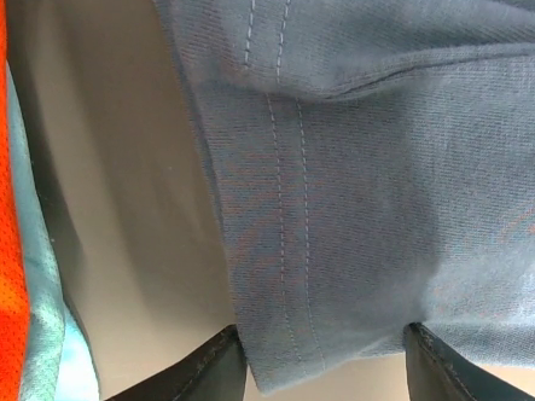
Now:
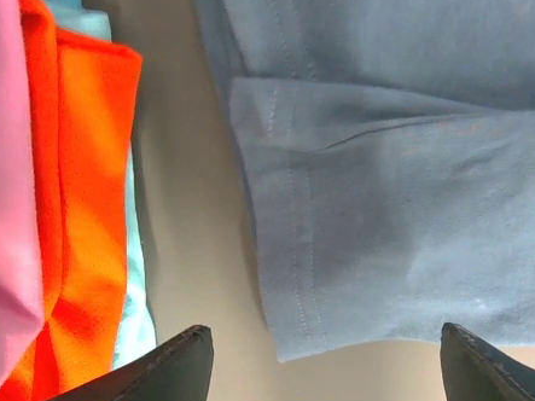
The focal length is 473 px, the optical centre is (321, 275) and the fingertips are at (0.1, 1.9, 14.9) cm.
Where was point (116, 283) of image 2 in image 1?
[10, 312]
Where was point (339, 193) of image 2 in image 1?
[356, 167]
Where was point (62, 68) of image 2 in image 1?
out of view
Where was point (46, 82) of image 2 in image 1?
out of view
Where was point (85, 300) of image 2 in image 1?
out of view
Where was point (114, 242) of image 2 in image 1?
out of view
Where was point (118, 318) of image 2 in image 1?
[19, 363]
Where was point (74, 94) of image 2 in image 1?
out of view
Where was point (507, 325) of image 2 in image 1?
out of view
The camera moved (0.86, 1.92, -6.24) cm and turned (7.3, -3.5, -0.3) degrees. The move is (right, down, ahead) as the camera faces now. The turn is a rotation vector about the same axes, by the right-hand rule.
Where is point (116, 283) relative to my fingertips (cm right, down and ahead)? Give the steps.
Match in image 1: (10, 312)
Lens distortion: small
With the camera's turn undone = (10, 312) rotated by (-7.3, 3.5, 0.3) degrees = (45, 369)
Disparity in y = 369 - 283 = 86 px
Pixels from centre = 369 - 275 = 94 px
Depth = (focal length * move down - pixels from centre * move ahead) / disparity = (473 * 1.92 - 94 * (-6.24)) / 86 = (908.16 - (-586.56)) / 86 = 1494.72 / 86 = 17.4 cm
Right of the camera = (x - centre x) * depth / focal length = (116 - 321) * 17.4 / 473 = -7.5 cm
Down from the camera = (y - centre y) * depth / focal length = (283 - 275) * 17.4 / 473 = 0.3 cm
From the fingertips = (right, down, depth) - fingertips = (-7.5, 0.3, 17.4) - (0.1, 1.9, 14.9) = (-7.6, -1.6, 2.5) cm
Between the fingers? no
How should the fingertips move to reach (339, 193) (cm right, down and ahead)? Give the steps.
Match in image 1: (356, 167)
Lens distortion: small
With the camera's turn undone = (356, 167) rotated by (-7.3, 3.5, 0.3) degrees = (385, 229)
Disparity in x = 385 - 339 = 46 px
Pixels from centre = 385 - 321 = 64 px
Depth = (focal length * move right - pixels from centre * move ahead) / disparity = (473 * 0.86 - 64 * (-6.24)) / 46 = (406.78 - (-399.36)) / 46 = 806.14 / 46 = 17.5 cm
Right of the camera = (x - centre x) * depth / focal length = (339 - 321) * 17.5 / 473 = 0.7 cm
Down from the camera = (y - centre y) * depth / focal length = (193 - 275) * 17.5 / 473 = -3.0 cm
From the fingertips = (right, down, depth) - fingertips = (0.7, -3.0, 17.5) - (0.1, 1.9, 14.9) = (0.6, -4.9, 2.6) cm
Between the fingers? no
